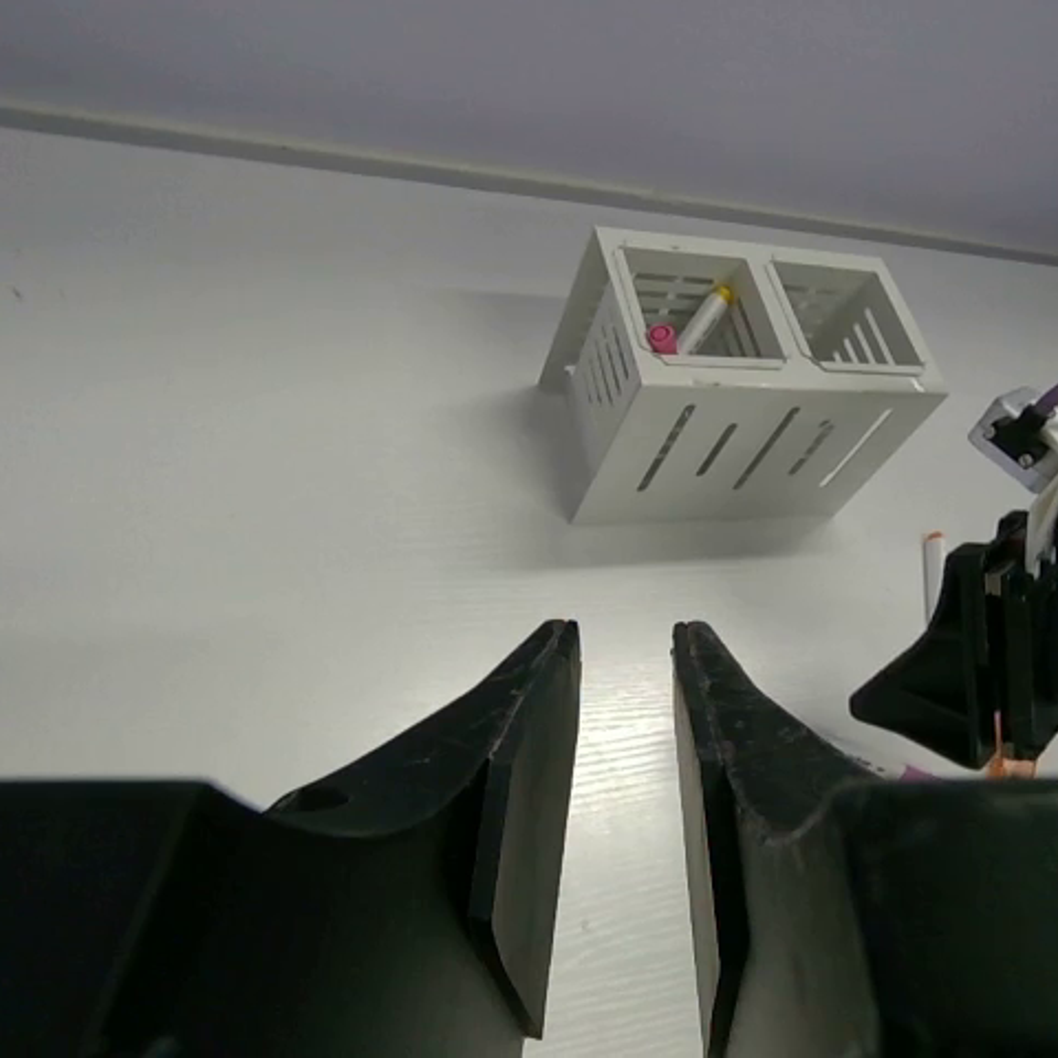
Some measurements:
**Question:** Please work out how wide the white two-compartment container is. In centimeters, please.
**Answer:** 16.1

**Question:** Tell me how long the white two-compartment container is, end to end. In centimeters, please.
**Answer:** 23.8

**Question:** Need depth of the white two-compartment container from the camera. In centimeters, please.
**Answer:** 44.2

